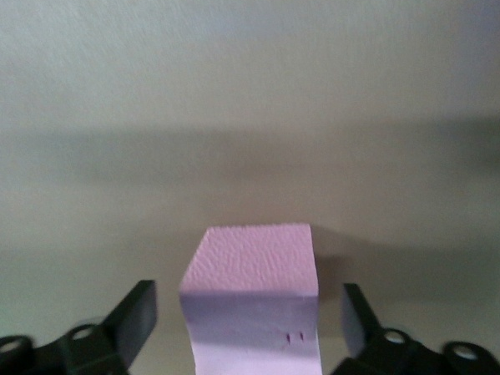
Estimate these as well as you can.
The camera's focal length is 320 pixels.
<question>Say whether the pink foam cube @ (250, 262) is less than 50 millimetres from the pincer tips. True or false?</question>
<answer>True</answer>
